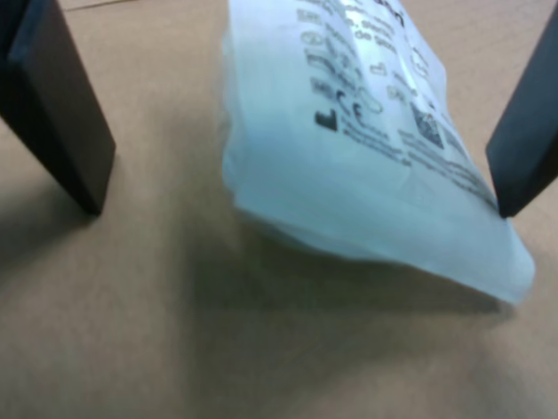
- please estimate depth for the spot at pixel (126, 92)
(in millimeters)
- The camera is 138mm from the spot at pixel (126, 92).
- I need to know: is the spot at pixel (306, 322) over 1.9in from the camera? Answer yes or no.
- Yes
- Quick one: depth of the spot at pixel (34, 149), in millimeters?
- Depth: 91mm.
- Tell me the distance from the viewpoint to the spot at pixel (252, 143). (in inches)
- Estimated at 3.5in.
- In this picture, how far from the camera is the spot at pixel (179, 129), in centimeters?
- 13.3cm or so.
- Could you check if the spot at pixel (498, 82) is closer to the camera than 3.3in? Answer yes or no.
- No
